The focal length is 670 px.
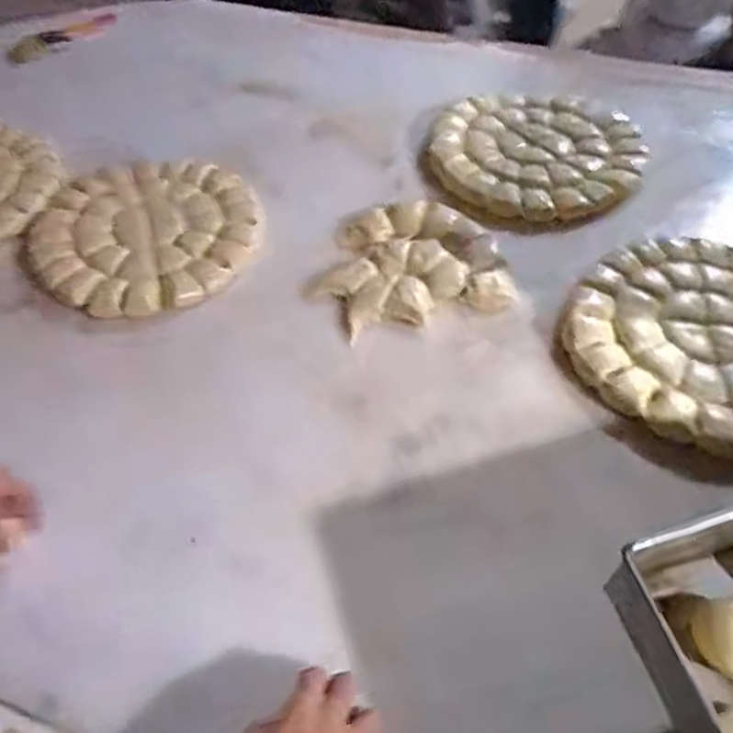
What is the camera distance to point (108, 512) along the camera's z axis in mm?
666

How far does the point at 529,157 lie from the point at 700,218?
0.833 feet

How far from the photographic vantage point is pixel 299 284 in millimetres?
788

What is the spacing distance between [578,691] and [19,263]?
2.516 ft

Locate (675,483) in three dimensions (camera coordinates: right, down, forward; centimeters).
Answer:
(28.2, 10.7, 61.1)

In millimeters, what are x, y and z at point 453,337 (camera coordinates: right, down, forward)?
(96, -32, 741)

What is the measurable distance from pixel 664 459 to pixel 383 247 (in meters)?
0.385

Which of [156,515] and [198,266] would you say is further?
[198,266]

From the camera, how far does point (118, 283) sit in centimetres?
77.3

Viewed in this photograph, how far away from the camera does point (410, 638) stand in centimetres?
59.6

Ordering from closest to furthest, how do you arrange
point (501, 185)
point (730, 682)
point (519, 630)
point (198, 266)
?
1. point (730, 682)
2. point (519, 630)
3. point (198, 266)
4. point (501, 185)

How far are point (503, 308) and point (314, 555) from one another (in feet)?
1.114

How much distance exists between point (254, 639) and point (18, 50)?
110.7cm

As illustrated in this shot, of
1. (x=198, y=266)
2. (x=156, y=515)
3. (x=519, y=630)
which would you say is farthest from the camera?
(x=198, y=266)

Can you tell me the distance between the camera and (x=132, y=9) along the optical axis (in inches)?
48.01

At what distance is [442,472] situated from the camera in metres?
0.652

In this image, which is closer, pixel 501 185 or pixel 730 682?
pixel 730 682

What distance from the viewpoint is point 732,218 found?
3.011 feet

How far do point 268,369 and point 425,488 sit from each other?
0.228 metres

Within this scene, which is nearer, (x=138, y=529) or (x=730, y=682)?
(x=730, y=682)

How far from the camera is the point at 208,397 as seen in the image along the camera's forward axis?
0.753 m

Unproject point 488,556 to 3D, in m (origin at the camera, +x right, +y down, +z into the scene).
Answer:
(0.112, 0.175, 0.617)

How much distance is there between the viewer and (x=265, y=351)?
30.07 inches
